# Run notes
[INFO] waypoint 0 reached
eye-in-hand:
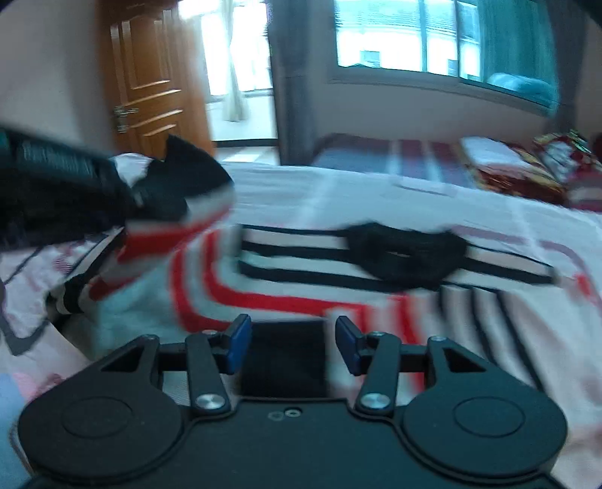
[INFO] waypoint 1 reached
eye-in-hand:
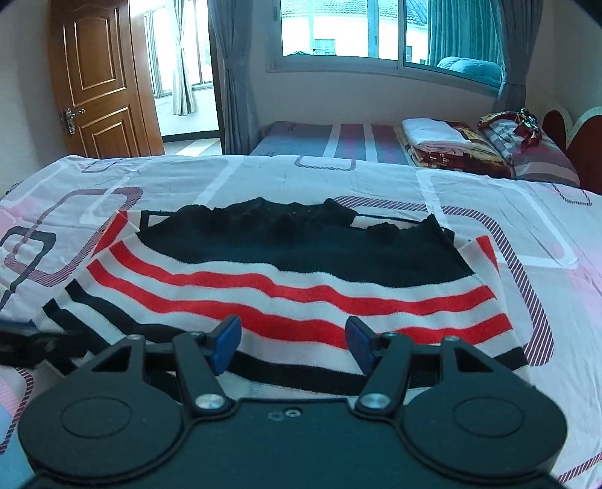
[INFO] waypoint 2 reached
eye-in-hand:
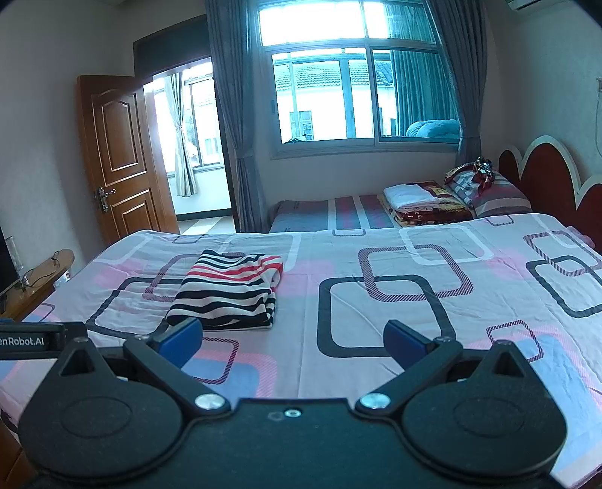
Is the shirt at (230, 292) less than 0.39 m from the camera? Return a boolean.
False
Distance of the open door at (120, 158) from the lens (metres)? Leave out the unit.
1.87
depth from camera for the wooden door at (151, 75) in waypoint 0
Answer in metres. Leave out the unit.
1.50
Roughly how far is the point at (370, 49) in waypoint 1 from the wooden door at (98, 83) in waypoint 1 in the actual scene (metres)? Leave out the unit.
2.28
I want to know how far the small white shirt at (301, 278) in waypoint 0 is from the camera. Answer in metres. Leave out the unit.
0.28
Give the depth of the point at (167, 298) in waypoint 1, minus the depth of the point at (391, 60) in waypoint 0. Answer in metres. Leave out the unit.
-1.36
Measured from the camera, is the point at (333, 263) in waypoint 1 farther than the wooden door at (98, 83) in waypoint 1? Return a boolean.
False
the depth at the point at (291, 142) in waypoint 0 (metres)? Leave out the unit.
1.79
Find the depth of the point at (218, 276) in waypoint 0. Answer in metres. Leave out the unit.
0.29
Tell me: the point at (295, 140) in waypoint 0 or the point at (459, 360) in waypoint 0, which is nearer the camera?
point at (459, 360) in waypoint 0
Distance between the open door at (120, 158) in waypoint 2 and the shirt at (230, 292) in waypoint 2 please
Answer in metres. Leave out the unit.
2.04
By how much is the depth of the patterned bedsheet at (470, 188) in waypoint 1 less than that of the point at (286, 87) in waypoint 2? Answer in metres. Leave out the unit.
2.26
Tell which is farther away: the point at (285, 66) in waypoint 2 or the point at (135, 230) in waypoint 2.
point at (285, 66) in waypoint 2
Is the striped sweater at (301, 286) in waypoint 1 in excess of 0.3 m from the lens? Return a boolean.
False
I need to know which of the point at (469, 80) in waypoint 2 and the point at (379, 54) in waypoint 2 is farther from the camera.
point at (379, 54) in waypoint 2
